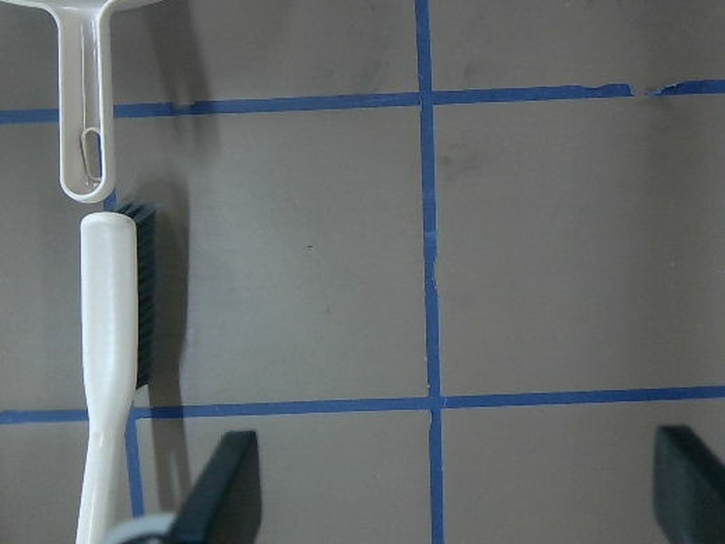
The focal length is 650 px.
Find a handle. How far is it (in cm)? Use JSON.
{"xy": [84, 30], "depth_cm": 41.8}
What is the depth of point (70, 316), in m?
0.51
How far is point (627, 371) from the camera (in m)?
0.51
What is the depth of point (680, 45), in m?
0.48
